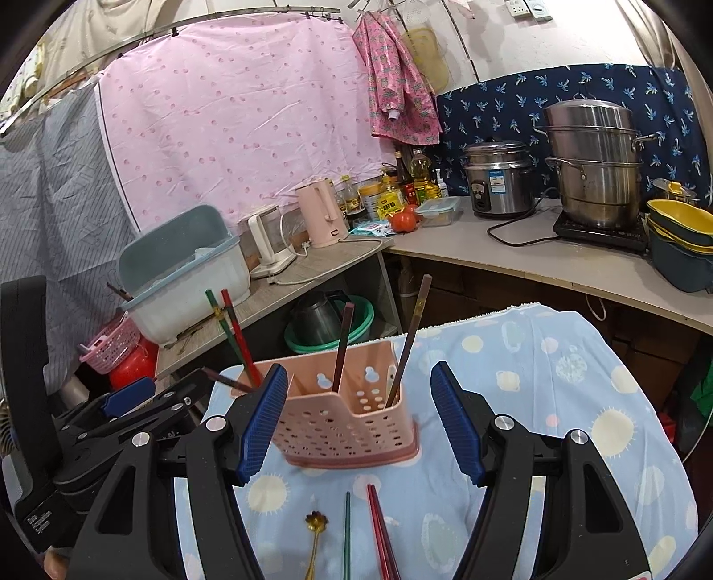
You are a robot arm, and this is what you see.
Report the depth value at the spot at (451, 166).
Somewhere near 47.4 inches.
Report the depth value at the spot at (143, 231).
Somewhere near 28.7 inches.
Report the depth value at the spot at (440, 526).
Somewhere near 8.1 inches.
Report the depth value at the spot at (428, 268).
Somewhere near 37.7 inches.
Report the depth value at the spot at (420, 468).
Somewhere near 11.0 inches.
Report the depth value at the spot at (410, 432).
Somewhere near 11.3 inches.
